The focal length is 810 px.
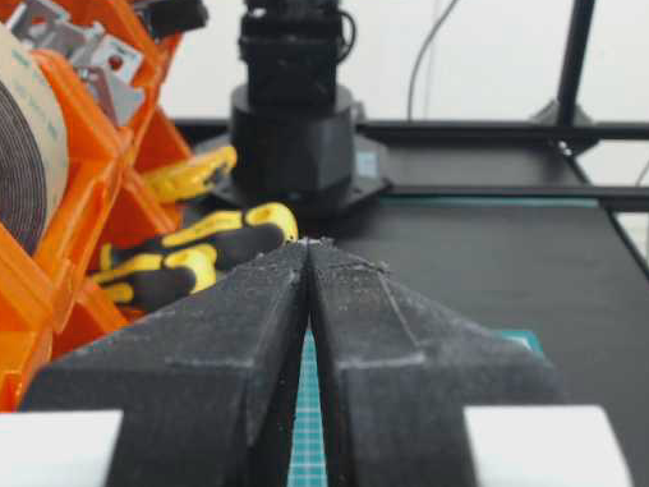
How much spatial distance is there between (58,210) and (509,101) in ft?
7.23

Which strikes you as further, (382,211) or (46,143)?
(382,211)

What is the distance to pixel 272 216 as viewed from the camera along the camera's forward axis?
0.41m

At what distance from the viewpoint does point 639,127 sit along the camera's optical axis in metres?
1.10

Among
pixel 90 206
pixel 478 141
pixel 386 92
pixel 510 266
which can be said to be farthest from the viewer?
pixel 386 92

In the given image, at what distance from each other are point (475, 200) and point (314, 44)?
24.8cm

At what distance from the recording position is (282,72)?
2.670 ft

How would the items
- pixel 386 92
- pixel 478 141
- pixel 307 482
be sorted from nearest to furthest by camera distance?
pixel 307 482 < pixel 478 141 < pixel 386 92

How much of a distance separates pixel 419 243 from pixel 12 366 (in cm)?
60.0

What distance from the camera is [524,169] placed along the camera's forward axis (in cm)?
99.7

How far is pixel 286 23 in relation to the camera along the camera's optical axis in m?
0.74

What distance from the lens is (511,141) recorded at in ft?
3.56

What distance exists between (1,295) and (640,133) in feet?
3.40

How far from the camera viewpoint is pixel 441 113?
2.35 m

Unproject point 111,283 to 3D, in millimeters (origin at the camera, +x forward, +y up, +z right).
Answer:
(408, -20, -107)

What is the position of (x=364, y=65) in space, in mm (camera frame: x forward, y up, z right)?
(2259, 496, 112)

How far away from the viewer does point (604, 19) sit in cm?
226.0

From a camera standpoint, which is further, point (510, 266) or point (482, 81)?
point (482, 81)

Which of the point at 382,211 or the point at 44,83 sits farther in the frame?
the point at 382,211

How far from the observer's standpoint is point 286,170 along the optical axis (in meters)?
0.85

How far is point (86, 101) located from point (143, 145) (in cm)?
20.2

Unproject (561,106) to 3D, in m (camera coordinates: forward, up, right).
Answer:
(1.119, 0.189, 0.327)

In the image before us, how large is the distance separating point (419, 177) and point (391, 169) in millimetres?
38
